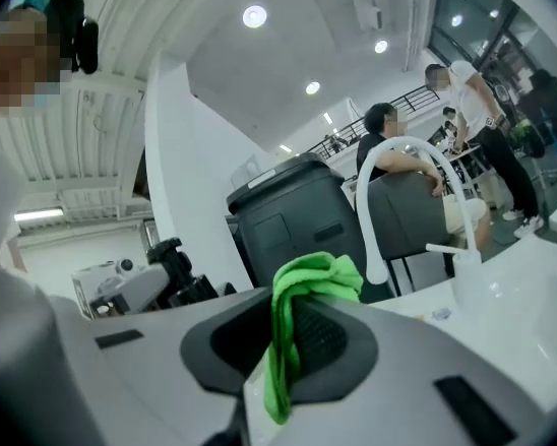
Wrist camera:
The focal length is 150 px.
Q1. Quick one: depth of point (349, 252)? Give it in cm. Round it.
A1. 56 cm

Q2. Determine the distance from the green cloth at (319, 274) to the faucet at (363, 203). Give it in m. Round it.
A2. 0.14 m

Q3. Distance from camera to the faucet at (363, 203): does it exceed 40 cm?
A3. no

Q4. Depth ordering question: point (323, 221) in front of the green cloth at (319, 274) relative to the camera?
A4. no

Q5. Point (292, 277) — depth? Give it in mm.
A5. 95 mm

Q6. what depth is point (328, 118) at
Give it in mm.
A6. 4817 mm

